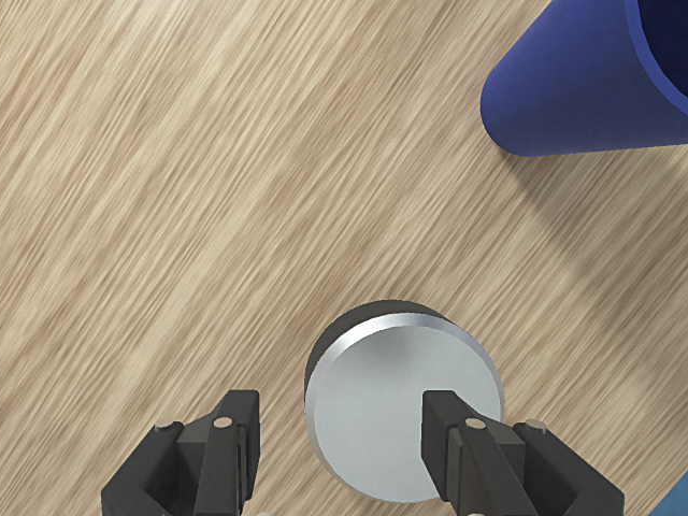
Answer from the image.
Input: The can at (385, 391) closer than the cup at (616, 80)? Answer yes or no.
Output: no
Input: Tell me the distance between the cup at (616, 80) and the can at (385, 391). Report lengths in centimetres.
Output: 12.4 cm
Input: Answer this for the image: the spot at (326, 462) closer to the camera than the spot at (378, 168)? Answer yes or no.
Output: yes
